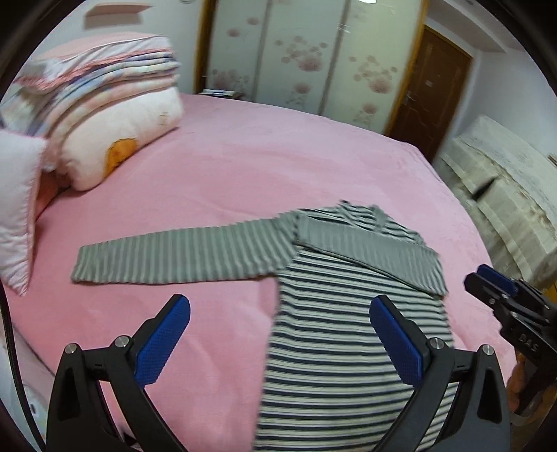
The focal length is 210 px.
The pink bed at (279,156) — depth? Around 74.1 centimeters
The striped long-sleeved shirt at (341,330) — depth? Around 33.5 centimeters
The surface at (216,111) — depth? Around 109.4 centimeters
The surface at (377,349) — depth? Around 31.5 centimeters
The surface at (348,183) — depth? Around 68.5 centimeters
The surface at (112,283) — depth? Around 31.4 centimeters
